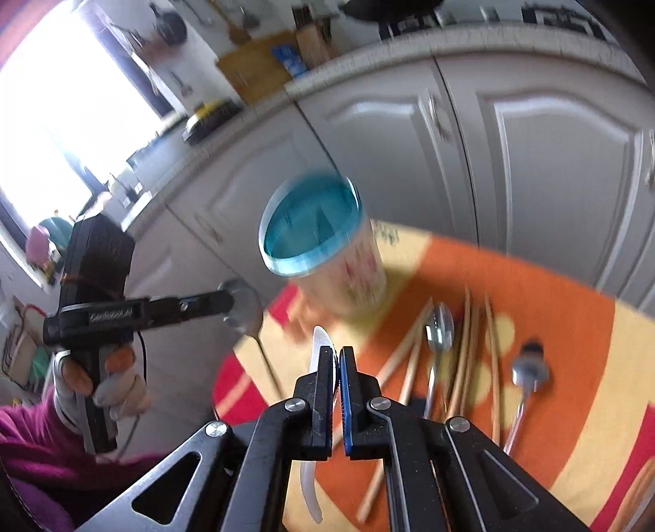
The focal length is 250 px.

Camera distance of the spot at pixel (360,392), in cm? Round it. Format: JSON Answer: {"answer_cm": 9}
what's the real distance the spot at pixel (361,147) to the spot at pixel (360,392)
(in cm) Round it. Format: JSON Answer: {"answer_cm": 69}
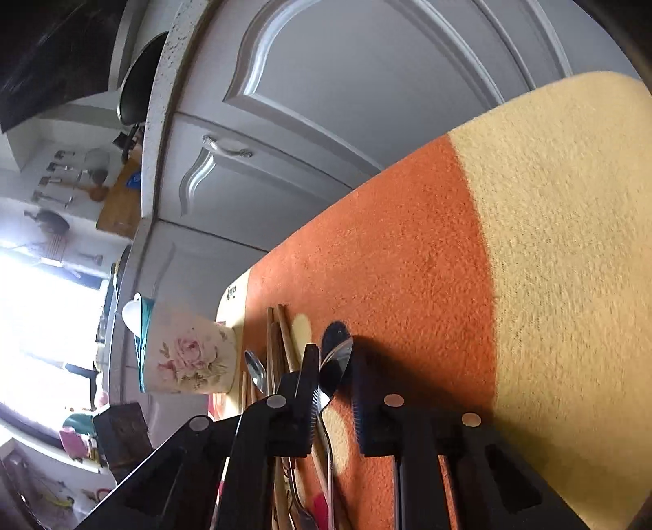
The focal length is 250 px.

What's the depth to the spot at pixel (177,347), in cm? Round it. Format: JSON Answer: {"answer_cm": 23}
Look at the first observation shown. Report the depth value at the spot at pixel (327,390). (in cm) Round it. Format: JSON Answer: {"answer_cm": 9}
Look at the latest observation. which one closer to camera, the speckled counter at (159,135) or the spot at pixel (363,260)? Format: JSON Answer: {"answer": "spot at pixel (363,260)"}
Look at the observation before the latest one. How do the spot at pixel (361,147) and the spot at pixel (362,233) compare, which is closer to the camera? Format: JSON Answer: {"answer": "spot at pixel (362,233)"}
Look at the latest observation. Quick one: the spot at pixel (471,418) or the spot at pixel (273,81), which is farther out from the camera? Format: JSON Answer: {"answer": "spot at pixel (273,81)"}
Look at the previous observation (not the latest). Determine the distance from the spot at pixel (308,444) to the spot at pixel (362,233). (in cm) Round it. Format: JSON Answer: {"answer_cm": 20}
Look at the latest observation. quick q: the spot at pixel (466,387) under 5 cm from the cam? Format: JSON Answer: {"answer": false}
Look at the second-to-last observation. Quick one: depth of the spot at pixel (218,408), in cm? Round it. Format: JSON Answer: {"answer_cm": 33}
